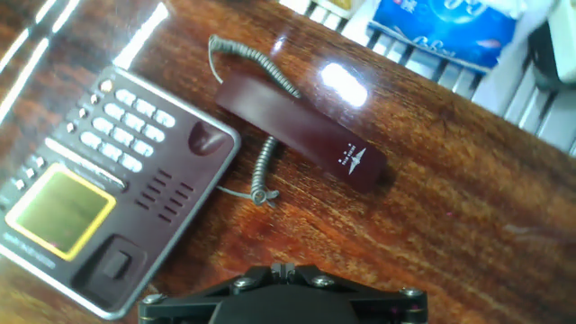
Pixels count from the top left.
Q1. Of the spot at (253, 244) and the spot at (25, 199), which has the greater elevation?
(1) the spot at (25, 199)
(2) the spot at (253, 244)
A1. (1)

